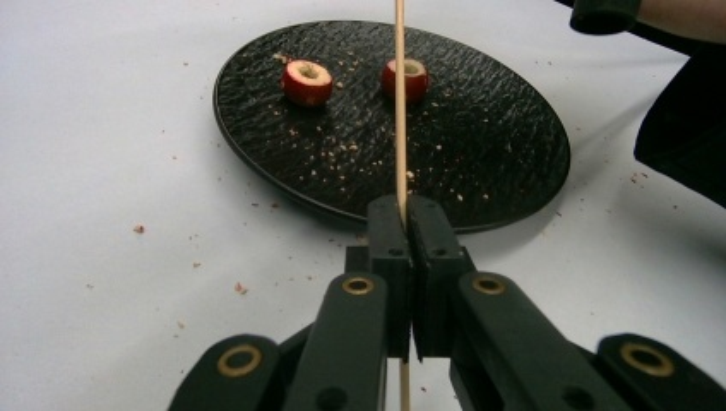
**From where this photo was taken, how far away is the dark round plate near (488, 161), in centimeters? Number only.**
21.2

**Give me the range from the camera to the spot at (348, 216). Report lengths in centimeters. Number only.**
15.4

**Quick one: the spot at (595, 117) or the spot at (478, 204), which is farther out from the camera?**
spot at (595, 117)

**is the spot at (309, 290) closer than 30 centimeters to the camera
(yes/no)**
yes

